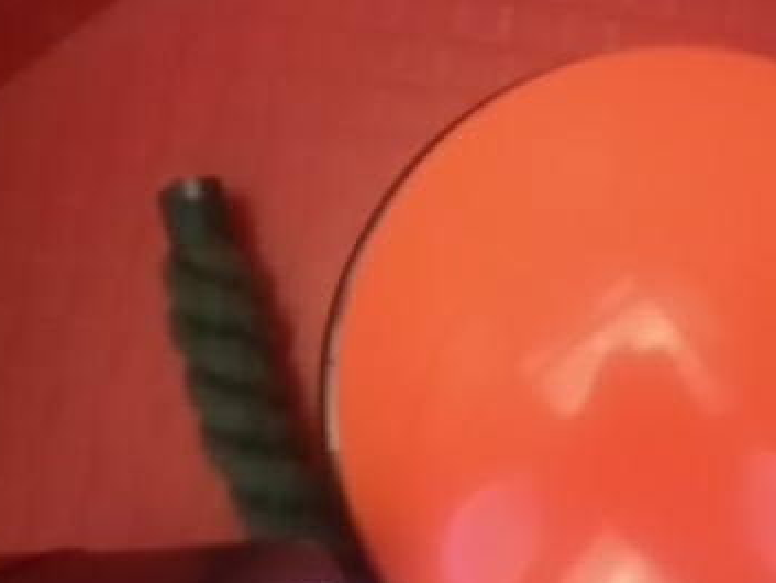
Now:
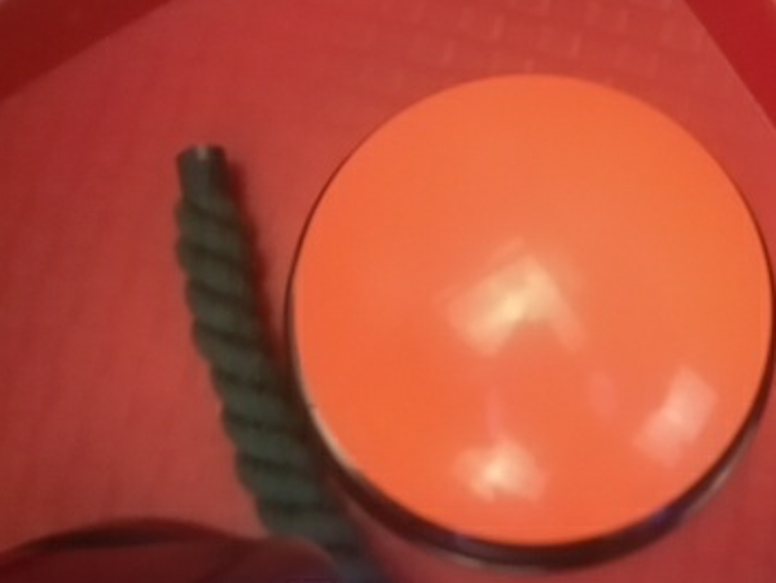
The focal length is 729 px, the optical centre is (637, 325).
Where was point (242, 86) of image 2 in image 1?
[237, 91]
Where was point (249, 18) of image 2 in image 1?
out of view
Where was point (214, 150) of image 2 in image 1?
[207, 184]
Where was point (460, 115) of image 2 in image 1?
[552, 114]
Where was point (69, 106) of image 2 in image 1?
[17, 138]
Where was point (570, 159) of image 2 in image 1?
[721, 168]
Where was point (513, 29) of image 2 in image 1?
out of view
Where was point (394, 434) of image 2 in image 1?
out of view
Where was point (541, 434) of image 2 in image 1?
out of view
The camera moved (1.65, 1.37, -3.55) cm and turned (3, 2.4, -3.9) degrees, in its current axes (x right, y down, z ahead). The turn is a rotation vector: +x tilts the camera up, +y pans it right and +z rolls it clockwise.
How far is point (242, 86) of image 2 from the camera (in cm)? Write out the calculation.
Match in image 1: (237, 91)
Lens distortion: too large to triangulate
Depth by eye ≈ 13.9 cm
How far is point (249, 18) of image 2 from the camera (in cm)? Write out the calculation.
Match in image 1: out of view, so can't triangulate
Depth by eye ≈ 14.1 cm
